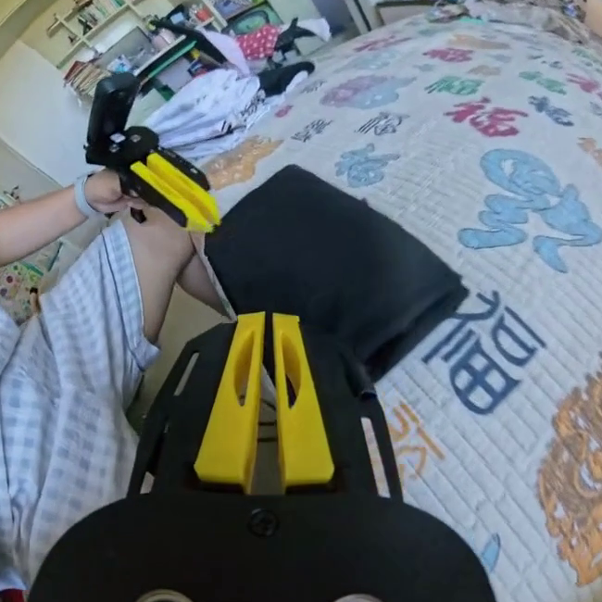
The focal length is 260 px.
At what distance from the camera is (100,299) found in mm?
277

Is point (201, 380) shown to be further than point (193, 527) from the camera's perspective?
Yes

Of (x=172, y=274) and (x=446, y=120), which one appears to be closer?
(x=446, y=120)

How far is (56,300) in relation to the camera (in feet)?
0.819

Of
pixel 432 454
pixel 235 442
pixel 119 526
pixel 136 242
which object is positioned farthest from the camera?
pixel 136 242

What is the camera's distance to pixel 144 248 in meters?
0.347

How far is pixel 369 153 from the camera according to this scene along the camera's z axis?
29.9cm

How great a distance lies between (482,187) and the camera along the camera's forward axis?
0.696 feet

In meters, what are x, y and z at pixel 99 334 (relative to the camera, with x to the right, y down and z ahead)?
(-0.248, 0.039, 0.257)

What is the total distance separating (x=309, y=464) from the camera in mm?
58

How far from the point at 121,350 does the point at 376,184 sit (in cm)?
37.2

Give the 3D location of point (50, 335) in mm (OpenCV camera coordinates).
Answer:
(-290, 35, 210)

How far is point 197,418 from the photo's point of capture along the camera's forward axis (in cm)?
6.6

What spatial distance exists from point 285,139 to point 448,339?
405 millimetres

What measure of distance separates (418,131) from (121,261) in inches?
17.50

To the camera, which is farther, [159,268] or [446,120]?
[159,268]

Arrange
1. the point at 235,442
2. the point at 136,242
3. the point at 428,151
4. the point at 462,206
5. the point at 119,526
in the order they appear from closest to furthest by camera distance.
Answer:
the point at 119,526, the point at 235,442, the point at 462,206, the point at 428,151, the point at 136,242

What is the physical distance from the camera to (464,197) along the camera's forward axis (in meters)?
0.217

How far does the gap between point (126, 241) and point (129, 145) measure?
17.5 centimetres

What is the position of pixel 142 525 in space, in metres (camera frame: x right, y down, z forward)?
(-0.031, 0.046, 0.034)

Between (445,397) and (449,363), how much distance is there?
0.024 m

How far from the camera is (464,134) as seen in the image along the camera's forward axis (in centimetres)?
24.9

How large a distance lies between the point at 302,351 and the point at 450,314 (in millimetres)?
143
